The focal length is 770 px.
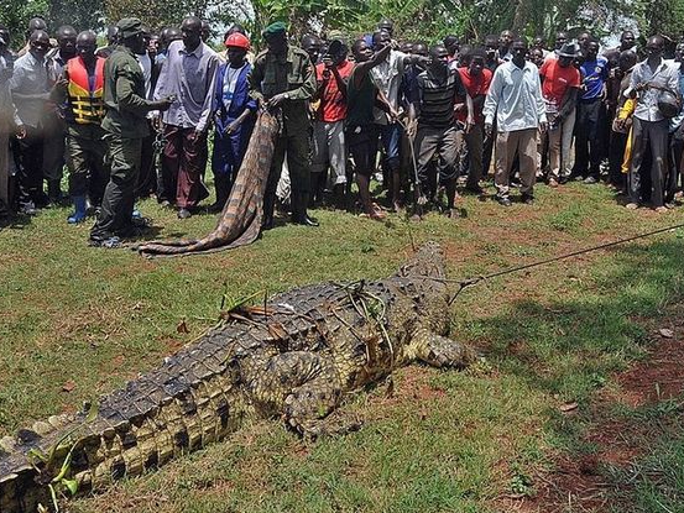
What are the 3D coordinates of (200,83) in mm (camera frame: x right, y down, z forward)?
(-1611, -1983, 8879)

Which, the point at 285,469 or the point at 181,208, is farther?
the point at 181,208

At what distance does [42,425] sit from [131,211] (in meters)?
4.85

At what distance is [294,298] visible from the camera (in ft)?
16.9

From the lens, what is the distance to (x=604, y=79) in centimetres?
1114

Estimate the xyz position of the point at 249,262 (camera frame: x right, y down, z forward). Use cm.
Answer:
(-89, 6, 746)

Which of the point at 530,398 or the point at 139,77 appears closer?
the point at 530,398

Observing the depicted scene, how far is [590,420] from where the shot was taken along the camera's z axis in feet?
14.6

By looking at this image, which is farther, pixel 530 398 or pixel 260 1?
pixel 260 1

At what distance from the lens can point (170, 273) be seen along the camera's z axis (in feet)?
22.9

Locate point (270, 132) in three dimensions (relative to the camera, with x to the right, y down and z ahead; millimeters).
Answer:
(-761, -1316, 8218)

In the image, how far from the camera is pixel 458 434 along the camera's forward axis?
4348mm

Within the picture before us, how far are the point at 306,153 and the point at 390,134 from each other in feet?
4.68

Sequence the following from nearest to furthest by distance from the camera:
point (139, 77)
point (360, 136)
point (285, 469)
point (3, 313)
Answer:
point (285, 469) < point (3, 313) < point (139, 77) < point (360, 136)

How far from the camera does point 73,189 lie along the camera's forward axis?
8.79m

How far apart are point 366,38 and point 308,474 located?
6875 millimetres

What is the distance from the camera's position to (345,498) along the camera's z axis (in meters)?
3.73

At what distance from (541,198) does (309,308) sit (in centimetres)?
650

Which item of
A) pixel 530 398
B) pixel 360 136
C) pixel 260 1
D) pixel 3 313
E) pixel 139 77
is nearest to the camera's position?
pixel 530 398

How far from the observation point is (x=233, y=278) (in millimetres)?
6956

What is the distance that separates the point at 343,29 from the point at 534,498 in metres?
15.5

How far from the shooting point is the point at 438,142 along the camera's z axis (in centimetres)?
927

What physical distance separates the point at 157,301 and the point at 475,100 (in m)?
5.79
